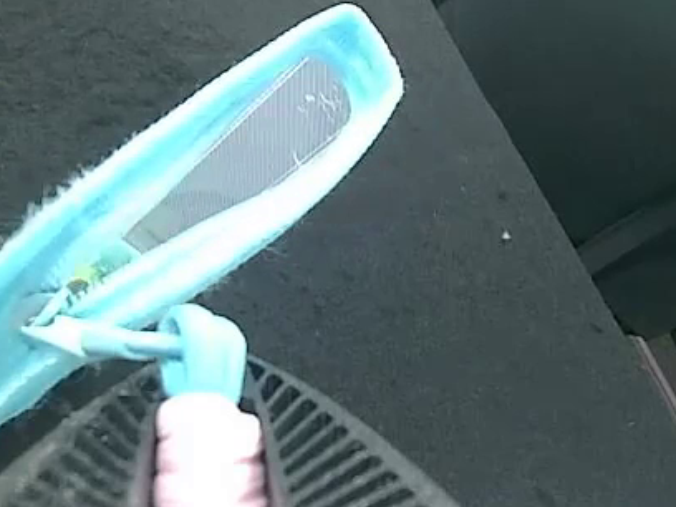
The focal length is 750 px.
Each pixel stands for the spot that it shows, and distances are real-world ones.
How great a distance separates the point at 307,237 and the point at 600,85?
40.2cm

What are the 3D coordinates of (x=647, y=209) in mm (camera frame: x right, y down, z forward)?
(273, -39, 703)

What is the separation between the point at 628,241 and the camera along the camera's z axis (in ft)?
2.361

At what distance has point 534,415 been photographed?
0.432 metres

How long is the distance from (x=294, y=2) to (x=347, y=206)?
0.490ft

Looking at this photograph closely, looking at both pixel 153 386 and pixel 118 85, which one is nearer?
pixel 153 386

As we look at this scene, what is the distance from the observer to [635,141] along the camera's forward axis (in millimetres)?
687

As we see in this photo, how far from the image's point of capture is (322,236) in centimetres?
41.6

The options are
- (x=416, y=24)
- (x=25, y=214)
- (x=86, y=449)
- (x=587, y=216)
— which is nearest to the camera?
(x=86, y=449)

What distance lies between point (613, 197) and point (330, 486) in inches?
26.40

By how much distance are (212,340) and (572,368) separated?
0.377 m

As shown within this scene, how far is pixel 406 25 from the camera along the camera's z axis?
52.9cm

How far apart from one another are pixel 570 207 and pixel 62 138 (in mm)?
527

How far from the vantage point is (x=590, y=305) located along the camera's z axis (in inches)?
19.38

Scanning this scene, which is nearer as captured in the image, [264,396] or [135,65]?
[264,396]

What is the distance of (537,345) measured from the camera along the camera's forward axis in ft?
1.496

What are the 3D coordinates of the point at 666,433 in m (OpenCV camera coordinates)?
(0.195, 0.107, 0.474)

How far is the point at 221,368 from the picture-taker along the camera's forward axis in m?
0.121

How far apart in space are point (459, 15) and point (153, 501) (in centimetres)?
74.6

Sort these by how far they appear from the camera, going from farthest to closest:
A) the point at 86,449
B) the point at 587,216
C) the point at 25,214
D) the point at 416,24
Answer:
the point at 587,216 → the point at 416,24 → the point at 25,214 → the point at 86,449

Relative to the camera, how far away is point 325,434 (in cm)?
11.0

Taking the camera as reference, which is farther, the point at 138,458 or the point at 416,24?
the point at 416,24

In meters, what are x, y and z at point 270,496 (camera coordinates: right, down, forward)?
(-0.009, 0.033, 0.104)
